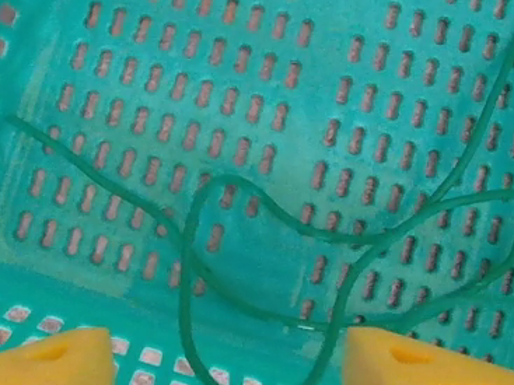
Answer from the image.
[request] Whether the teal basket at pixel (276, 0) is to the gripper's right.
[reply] Yes.
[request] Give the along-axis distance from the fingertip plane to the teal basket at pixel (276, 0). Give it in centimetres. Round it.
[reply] About 13 cm.
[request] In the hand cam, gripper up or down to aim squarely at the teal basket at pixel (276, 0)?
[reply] Up.
